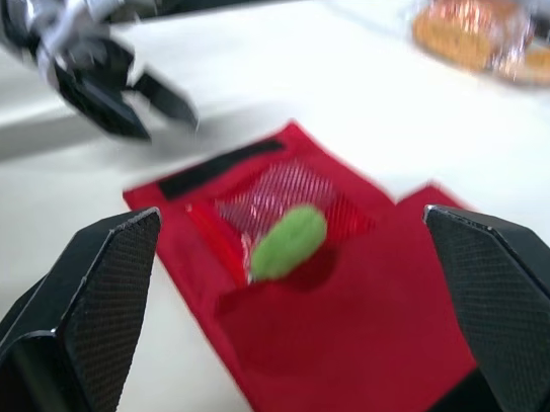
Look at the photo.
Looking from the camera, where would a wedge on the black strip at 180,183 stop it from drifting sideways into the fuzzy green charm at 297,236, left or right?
right
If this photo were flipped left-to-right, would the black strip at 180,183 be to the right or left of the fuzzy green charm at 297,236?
right
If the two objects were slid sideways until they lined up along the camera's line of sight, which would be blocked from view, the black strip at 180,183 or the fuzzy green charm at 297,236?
the black strip
